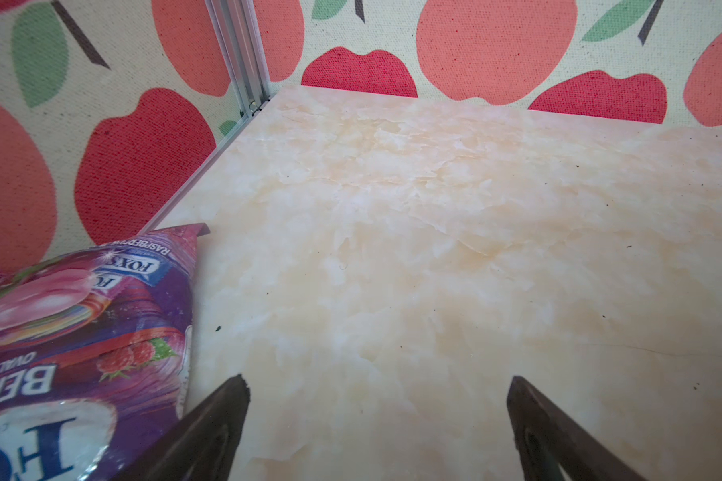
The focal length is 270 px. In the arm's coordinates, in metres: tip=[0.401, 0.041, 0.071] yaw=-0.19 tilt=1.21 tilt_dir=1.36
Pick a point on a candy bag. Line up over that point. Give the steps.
Candy bag: at (94, 311)
Going straight down, the gripper lands at: (373, 424)
Offset right in the picture ≈ -0.144 m
Offset up in the picture ≈ 0.040 m
Picture right, in the arm's axes = (cos(yaw), sin(yaw)) = (cos(-0.19), sin(-0.19)) = (0.982, -0.189)
Picture up, in the arm's axes = (-sin(yaw), cos(yaw)) = (0.189, 0.982)
Move = offset right * picture right + offset up * picture up = -0.144 * (0.982, -0.189) + 0.040 * (0.189, 0.982) = (-0.134, 0.066) m
New position = tip + move = (0.401, 0.041) + (-0.134, 0.066) = (0.267, 0.107) m
Distance to move = sqrt((-0.134)^2 + 0.066^2) = 0.149 m
Lined up already (within 0.02 m)? 0.149 >= 0.02, so no
